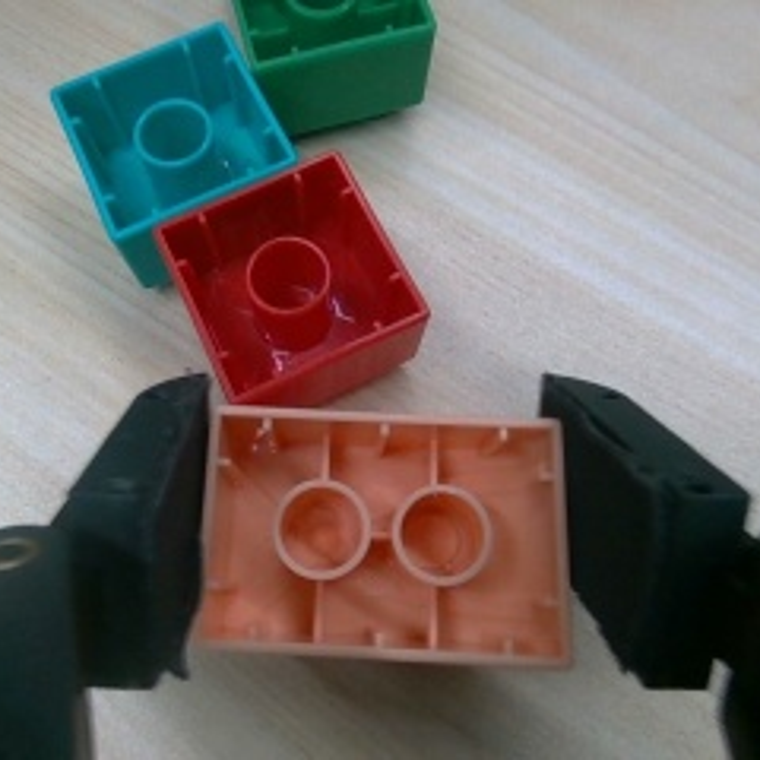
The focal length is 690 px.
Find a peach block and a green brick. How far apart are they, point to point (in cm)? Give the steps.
Peach block: pixel (384, 539), depth: about 7.7 cm
Green brick: pixel (340, 55), depth: about 11.3 cm
Difference across the image: about 7.2 cm
Depth difference = 11.3 - 7.7 = 3.6 cm
Total distance = sqrt(difference across the image^2 + depth difference^2) = sqrt(7.2^2 + 3.6^2) = 8.0 cm
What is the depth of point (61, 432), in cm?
12.0
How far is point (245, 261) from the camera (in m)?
0.115
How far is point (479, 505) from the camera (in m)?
0.076
